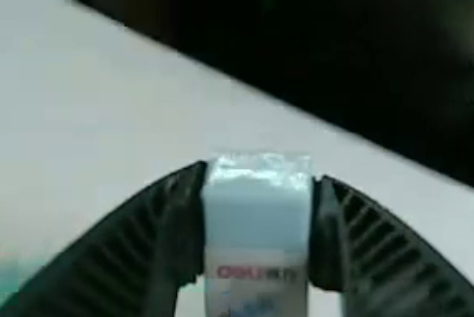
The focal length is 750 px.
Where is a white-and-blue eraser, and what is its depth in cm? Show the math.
Location: (254, 304)
Edges: (206, 316), (307, 316)
Size in pixels = 307 − 206 = 101 px
Actual size ≈ 1.9 cm
Distance from the camera = focal length × actual size ÷ size in pixels = 750 × 1.9 ÷ 101 = 14.1 cm
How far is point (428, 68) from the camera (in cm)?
85.0
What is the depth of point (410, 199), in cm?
56.6
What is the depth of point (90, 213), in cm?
49.3
